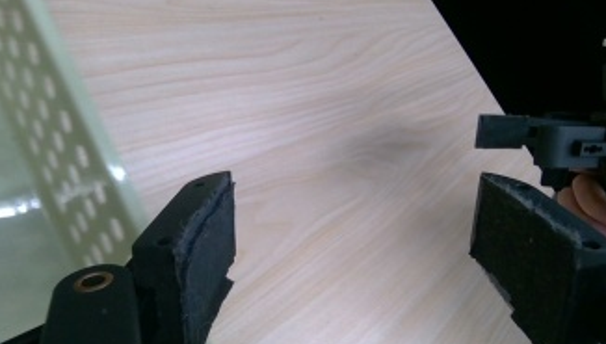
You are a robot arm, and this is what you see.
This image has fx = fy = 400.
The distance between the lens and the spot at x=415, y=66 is 46.0 centimetres.
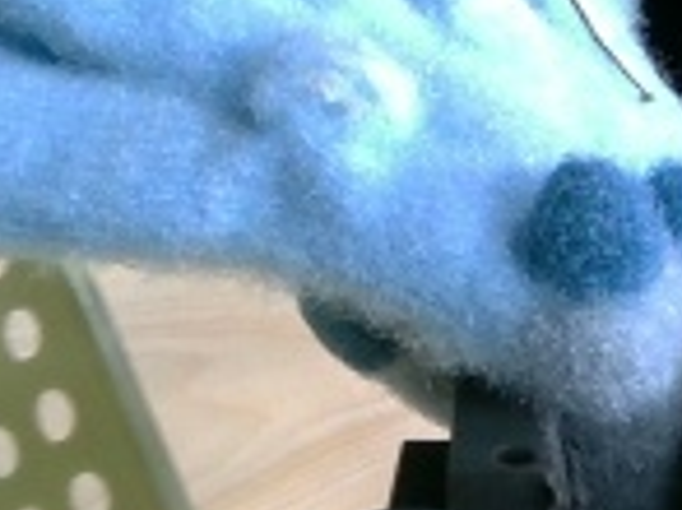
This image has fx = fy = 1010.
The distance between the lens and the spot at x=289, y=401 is 32.4 centimetres.
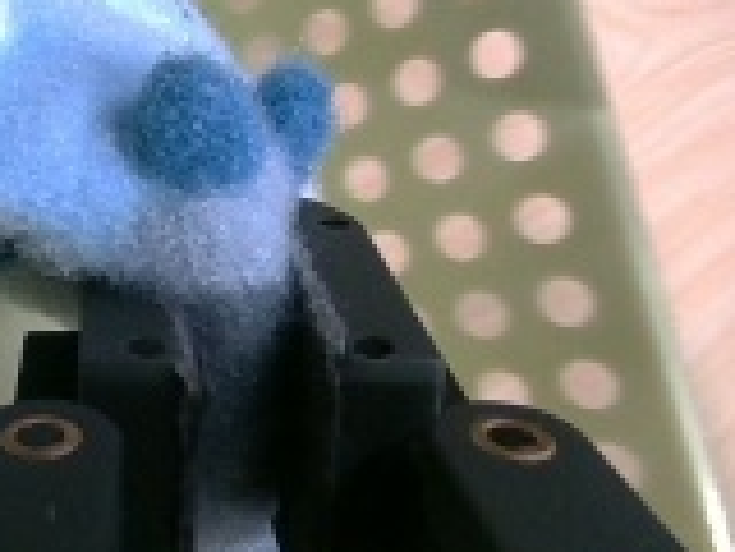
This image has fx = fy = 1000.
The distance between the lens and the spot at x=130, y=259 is 8.6 centimetres.
